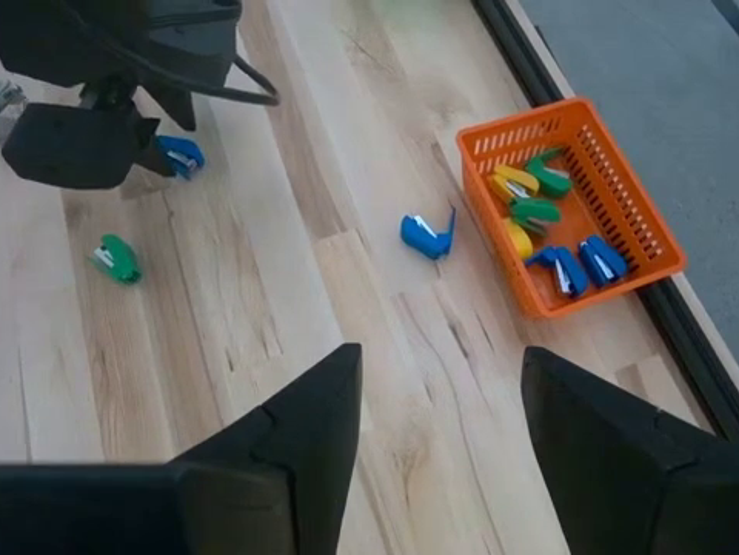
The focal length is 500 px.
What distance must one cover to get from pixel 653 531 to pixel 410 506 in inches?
11.56

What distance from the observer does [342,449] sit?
85 millimetres

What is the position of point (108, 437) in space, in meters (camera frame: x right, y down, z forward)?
(-0.176, 0.108, 0.344)

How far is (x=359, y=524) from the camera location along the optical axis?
0.32 m

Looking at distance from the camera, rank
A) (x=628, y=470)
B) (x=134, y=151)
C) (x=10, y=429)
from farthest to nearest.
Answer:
(x=10, y=429) > (x=134, y=151) > (x=628, y=470)

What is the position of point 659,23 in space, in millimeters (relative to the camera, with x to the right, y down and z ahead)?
(984, -859, 1634)

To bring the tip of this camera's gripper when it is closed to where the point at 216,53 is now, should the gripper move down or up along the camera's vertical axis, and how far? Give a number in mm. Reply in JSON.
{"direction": "up", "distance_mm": 150}

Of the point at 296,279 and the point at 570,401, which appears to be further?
the point at 296,279

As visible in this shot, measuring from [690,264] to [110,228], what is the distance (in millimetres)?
1414

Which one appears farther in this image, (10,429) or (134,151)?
(10,429)

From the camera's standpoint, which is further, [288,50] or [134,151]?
[288,50]

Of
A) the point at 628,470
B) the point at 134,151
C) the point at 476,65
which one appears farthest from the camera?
the point at 476,65

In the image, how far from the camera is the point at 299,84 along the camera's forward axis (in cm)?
45.4

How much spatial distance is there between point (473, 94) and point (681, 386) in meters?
0.30

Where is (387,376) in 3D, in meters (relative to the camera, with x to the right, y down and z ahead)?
(0.013, 0.071, 0.358)

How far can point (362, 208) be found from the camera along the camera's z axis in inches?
16.04

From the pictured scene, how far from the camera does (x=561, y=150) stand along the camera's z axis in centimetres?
41.0

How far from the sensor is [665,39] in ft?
5.29

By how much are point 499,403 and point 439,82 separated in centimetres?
28.9

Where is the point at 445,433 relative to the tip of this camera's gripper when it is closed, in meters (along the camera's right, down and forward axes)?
(0.037, 0.089, 0.235)

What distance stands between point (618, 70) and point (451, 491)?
5.413 ft

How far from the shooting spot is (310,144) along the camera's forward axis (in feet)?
1.41

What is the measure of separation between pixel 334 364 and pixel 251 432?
2.9 centimetres

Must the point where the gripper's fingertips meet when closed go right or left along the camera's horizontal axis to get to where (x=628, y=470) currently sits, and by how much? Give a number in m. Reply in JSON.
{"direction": "right", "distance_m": 0.018}

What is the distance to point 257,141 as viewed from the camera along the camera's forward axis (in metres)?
0.43

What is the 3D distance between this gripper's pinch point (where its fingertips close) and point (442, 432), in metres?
0.25

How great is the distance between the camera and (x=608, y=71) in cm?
155.8
